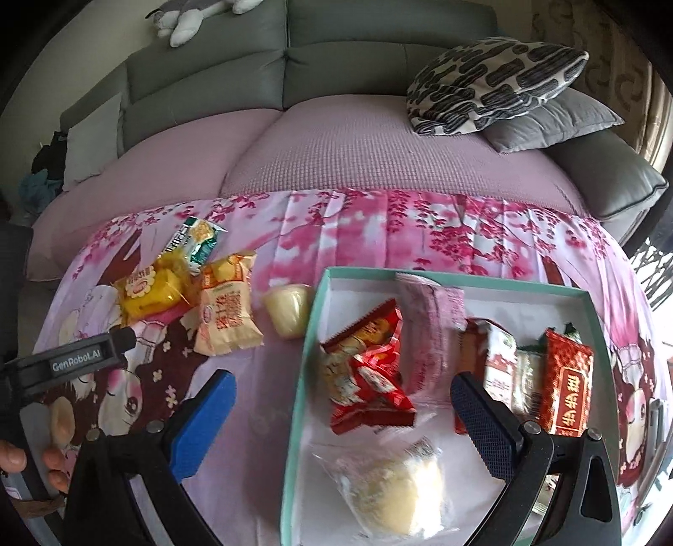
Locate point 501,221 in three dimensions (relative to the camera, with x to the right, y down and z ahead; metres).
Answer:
(0.212, -0.099, 0.285)

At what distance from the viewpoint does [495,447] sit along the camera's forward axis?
0.210 feet

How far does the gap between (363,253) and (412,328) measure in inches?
4.25

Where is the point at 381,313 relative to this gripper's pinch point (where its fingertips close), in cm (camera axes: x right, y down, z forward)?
(2.5, -2.5, 4.0)

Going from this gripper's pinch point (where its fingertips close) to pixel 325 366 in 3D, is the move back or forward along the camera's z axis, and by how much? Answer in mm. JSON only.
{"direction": "forward", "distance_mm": 30}

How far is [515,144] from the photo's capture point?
351 millimetres

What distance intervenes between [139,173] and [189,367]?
619 millimetres

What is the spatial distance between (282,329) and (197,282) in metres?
0.122

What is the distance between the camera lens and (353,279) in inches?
8.83

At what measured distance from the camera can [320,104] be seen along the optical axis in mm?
581

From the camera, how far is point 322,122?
46.4 centimetres

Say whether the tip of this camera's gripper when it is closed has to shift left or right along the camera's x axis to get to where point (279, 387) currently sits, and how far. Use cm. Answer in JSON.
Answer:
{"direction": "left", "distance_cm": 5.0}

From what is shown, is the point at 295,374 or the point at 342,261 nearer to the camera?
the point at 295,374

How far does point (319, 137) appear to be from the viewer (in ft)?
1.357

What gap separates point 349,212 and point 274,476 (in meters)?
0.283

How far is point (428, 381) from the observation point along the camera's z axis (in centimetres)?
15.7

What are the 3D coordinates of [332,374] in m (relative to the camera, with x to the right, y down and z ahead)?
(-0.006, 0.048, 0.155)

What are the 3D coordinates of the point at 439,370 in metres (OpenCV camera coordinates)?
(0.065, 0.049, 0.157)

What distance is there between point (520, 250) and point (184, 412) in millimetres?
344

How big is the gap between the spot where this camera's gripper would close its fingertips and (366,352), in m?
0.025

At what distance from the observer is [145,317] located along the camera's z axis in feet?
0.761

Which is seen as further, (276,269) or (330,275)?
(276,269)

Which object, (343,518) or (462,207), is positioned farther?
(462,207)

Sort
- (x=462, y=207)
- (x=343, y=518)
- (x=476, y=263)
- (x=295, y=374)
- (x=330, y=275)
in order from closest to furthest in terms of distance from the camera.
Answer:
(x=343, y=518) → (x=295, y=374) → (x=330, y=275) → (x=476, y=263) → (x=462, y=207)

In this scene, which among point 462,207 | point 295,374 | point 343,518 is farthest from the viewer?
point 462,207

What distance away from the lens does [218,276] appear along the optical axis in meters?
0.217

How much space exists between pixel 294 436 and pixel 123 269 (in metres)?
0.323
